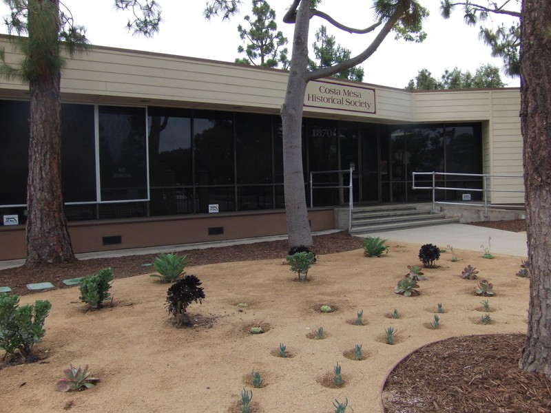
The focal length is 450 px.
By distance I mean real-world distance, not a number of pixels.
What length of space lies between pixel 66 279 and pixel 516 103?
14.0 metres

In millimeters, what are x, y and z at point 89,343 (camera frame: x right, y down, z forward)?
(-1629, 1200, 3951)

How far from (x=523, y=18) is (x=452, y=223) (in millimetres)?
10625

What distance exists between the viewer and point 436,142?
15.3m

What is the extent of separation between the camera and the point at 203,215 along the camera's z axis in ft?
34.2

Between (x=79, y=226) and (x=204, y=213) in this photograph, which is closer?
(x=79, y=226)

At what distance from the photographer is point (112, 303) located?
5.14 m

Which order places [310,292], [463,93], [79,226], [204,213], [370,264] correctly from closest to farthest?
1. [310,292]
2. [370,264]
3. [79,226]
4. [204,213]
5. [463,93]

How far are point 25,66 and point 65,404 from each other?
5.86m

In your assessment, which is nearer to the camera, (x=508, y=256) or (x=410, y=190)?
(x=508, y=256)

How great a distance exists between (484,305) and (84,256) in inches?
274

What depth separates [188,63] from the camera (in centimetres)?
995

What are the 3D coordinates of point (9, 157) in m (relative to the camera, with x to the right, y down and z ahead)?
(-5.31, -0.98, 8.98)

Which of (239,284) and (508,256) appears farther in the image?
(508,256)

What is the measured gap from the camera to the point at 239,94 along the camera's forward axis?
10.6 m

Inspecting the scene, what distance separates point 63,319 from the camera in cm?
462

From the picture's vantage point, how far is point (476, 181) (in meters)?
15.2

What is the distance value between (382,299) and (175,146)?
7.16 metres

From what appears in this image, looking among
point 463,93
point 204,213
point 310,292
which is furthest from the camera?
point 463,93

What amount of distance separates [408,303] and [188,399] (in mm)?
2950

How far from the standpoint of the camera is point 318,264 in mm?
7504

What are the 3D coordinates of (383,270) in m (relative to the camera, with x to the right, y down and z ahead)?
(1.66, 0.98, 6.92)

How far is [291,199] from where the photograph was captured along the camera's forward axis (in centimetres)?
842
